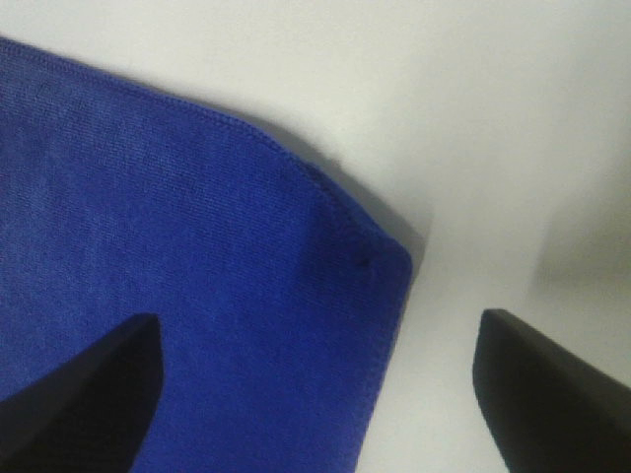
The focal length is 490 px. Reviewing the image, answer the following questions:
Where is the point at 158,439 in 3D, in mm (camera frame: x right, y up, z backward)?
(-58, -81, -183)

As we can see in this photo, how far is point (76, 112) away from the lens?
177 mm

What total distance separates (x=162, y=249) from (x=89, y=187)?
36mm

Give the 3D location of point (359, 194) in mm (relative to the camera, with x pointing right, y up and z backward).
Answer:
(14, 8, -152)

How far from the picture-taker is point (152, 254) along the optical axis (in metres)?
0.174

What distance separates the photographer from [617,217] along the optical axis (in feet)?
0.428

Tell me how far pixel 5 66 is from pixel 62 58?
0.026 metres

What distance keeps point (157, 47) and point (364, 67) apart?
0.239 ft

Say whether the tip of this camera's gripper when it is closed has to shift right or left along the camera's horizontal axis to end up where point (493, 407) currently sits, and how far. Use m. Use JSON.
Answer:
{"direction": "right", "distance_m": 0.039}

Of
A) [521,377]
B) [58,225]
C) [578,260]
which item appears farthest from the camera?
[58,225]

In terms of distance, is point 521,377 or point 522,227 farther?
point 522,227

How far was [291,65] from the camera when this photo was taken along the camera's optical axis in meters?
0.155

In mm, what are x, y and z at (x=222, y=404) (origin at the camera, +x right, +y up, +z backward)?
(-32, -64, -173)

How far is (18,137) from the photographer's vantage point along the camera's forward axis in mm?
186

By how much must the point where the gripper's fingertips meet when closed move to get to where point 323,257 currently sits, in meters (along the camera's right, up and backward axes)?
(0.002, 0.019, -0.033)

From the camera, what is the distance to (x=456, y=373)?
0.149 meters

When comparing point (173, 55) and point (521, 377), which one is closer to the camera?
point (521, 377)

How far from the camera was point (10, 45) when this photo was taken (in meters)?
0.183

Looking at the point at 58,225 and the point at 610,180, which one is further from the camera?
the point at 58,225

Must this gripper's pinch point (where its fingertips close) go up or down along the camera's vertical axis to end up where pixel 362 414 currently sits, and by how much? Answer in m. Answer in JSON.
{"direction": "down", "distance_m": 0.030}

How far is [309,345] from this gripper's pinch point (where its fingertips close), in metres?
0.040

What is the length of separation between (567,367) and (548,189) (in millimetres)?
59

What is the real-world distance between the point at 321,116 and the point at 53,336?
13.6 centimetres

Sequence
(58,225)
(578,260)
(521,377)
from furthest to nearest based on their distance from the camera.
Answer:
(58,225), (578,260), (521,377)

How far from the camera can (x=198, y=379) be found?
174mm

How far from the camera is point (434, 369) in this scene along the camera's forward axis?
0.151m
